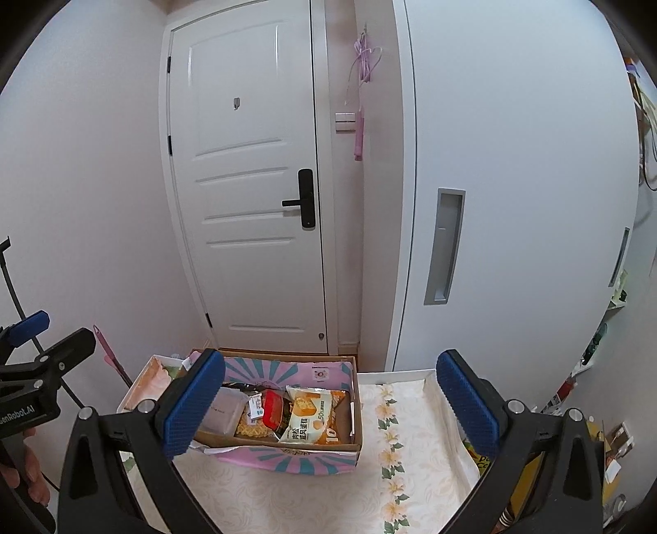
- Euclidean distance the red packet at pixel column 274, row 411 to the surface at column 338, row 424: 113 millimetres
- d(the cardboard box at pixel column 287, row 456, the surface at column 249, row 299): 1179 millimetres
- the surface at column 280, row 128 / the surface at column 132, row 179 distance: 718 millimetres
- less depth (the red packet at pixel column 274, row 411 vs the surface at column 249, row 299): The red packet at pixel column 274, row 411
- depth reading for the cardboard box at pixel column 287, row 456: 287 millimetres
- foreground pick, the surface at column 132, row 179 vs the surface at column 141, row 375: The surface at column 141, row 375
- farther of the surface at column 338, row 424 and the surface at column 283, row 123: The surface at column 283, row 123
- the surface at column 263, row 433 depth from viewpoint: 361 millimetres
